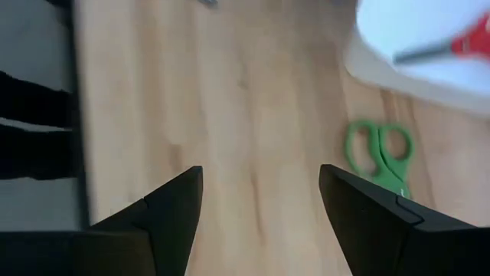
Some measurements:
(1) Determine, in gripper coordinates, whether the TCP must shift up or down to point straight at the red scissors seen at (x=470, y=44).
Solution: Up.
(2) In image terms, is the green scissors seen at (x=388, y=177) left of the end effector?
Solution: Nope.
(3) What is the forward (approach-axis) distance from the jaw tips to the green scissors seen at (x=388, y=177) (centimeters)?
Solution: About 9.7 centimeters.
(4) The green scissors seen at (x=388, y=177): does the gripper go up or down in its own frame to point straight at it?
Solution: Down.
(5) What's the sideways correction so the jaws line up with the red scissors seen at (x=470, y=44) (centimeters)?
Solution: 17.8 centimeters right.
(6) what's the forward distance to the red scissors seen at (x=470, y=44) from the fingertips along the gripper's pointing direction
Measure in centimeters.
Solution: About 12.4 centimeters.
